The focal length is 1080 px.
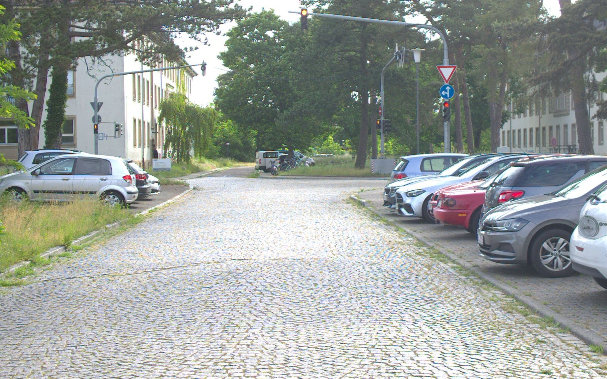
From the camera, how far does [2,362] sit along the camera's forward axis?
8.01 metres

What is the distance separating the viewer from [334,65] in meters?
72.9

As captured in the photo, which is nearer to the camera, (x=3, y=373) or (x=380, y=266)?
(x=3, y=373)

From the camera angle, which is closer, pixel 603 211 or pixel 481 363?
pixel 481 363

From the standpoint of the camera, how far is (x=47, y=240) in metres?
16.8

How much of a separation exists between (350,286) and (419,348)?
398cm

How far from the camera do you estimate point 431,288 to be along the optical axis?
488 inches

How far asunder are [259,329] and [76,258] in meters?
7.97

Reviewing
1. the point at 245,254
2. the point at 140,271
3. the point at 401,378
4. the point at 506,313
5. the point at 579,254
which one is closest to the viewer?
the point at 401,378

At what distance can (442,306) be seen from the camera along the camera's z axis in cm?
1092

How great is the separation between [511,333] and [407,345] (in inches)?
52.4

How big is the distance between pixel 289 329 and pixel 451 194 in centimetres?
1064

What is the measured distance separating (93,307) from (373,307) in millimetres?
2786

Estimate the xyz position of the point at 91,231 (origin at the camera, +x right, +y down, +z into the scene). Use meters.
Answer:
(-3.90, 0.84, 20.15)

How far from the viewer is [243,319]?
9.85 meters

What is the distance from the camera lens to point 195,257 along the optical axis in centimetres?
1577

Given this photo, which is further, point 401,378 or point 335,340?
point 335,340

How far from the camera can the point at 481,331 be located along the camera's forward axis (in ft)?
31.0

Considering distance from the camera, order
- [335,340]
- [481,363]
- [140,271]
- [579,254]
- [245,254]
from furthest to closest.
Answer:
1. [245,254]
2. [140,271]
3. [579,254]
4. [335,340]
5. [481,363]

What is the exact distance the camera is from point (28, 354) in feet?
27.4

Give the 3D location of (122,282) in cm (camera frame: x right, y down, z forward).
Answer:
(-213, 114, 1290)

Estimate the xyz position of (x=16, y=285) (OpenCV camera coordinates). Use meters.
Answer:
(-3.42, 1.19, 13.03)

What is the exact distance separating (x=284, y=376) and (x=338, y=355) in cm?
81
